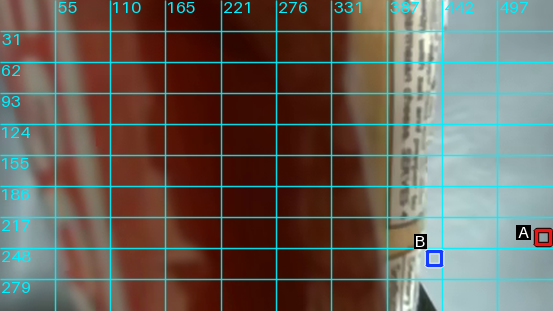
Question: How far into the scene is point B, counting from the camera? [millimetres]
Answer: The camera is 164 millimeters from point B.

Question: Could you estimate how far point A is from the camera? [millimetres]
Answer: Around 158 millimeters.

